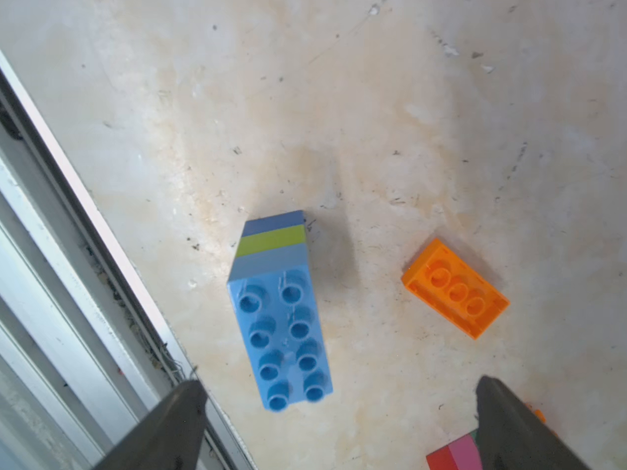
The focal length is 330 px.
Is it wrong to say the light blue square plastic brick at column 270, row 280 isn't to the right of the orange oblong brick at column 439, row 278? no
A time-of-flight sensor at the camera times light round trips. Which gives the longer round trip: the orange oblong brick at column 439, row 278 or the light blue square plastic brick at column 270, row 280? the orange oblong brick
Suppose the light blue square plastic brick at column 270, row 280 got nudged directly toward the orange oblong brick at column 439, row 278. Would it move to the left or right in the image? right
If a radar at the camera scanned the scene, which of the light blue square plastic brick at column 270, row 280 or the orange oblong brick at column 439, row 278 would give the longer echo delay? the orange oblong brick
